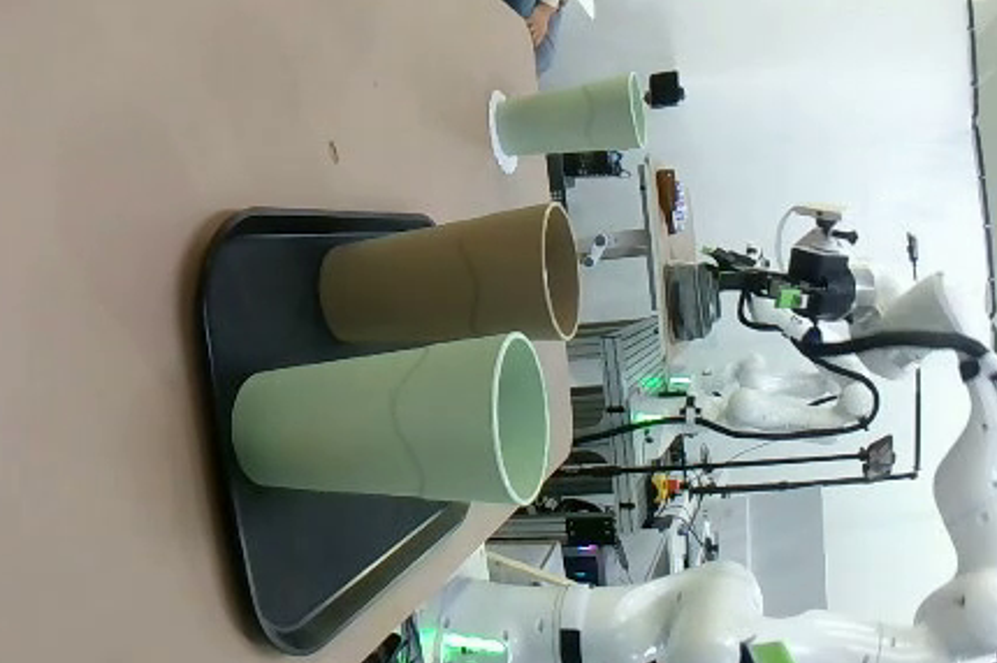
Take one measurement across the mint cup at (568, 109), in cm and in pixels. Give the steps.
Physical size ≈ 7.3 cm
Endpoints: (565, 88), (574, 150)
Size in the image = √((574 − 565)² + (150 − 88)²) = 63 px
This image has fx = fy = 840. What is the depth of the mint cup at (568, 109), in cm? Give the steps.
Depth = focal length × physical size ÷ size in the image = 840 × 7.3 ÷ 63 = 97.3 cm
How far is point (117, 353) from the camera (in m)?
0.358
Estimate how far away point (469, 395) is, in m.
0.383
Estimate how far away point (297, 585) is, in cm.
49.6
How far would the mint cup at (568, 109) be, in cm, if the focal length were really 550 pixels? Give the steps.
Depth = focal length × physical size ÷ size in the image = 550 × 7.3 ÷ 63 = 63.7 cm
